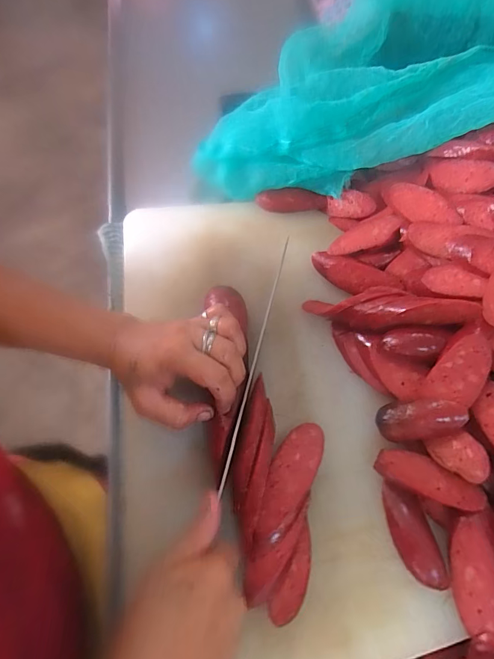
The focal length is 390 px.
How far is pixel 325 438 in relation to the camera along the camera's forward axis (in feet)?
1.188

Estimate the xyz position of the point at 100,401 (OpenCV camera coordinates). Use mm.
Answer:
(-405, 195, 1207)

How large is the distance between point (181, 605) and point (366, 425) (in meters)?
0.198

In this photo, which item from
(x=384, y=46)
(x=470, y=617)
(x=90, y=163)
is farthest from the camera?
(x=90, y=163)

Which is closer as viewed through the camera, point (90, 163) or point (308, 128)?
point (308, 128)

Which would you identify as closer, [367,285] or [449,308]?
[449,308]

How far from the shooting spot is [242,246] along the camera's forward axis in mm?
449

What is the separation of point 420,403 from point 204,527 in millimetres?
200

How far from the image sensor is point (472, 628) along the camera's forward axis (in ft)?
1.020

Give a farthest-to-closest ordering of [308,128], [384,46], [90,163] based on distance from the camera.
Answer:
[90,163] > [384,46] > [308,128]

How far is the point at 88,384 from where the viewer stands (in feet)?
3.919

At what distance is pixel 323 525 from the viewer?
34.1 cm

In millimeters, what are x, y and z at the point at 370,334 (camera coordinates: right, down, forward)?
(126, 4, 389)

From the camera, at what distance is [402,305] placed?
35.7 centimetres

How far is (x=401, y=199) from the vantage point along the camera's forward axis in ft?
1.349

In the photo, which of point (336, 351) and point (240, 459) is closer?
point (240, 459)

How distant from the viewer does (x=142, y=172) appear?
169.3 centimetres

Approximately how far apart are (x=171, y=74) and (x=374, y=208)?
103.7 centimetres

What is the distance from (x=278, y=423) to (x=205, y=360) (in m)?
0.103

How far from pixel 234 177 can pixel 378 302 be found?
231 mm

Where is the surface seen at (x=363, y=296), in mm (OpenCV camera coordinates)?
(116, -34, 376)

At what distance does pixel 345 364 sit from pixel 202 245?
8.12 inches

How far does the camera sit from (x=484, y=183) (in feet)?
1.203
